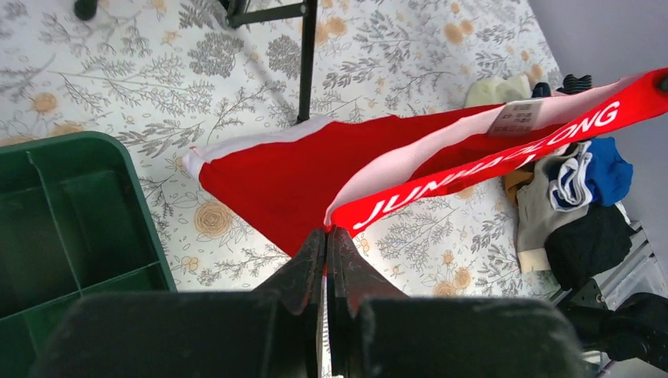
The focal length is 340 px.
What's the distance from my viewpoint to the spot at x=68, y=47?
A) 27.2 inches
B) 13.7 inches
B
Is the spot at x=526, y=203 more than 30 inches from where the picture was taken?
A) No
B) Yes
A
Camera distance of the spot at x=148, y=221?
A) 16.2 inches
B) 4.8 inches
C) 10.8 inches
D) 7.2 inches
C
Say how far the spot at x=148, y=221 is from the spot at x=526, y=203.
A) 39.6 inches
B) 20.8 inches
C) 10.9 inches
B
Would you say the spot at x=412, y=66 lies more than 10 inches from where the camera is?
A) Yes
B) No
A
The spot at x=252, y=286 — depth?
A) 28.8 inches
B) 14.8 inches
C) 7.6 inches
B
